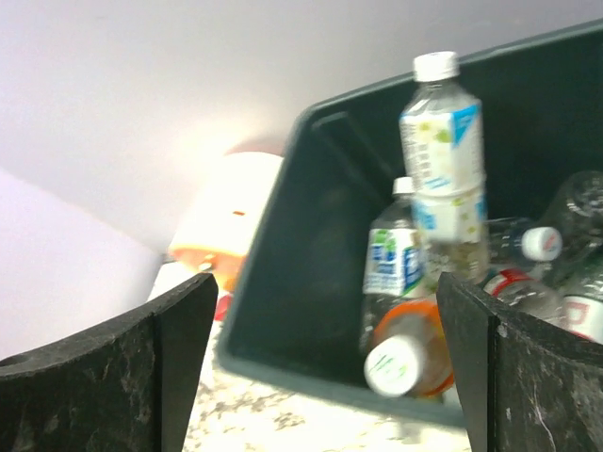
1. Taking point (519, 344) as the reference, how far behind it is point (390, 212) in depth? Tell me briefly.
36.1 cm, approximately.
2. Depth-wise, which is further back, point (412, 381) or point (410, 225)? Tell me briefly.
That's point (410, 225).
3. which is nearer, point (580, 61) or point (543, 272)
Tell me briefly.
Point (580, 61) is nearer.
4. Kindly provide the distance between point (580, 61) and point (390, 212). Tell me briefly.
22.1 cm or so.
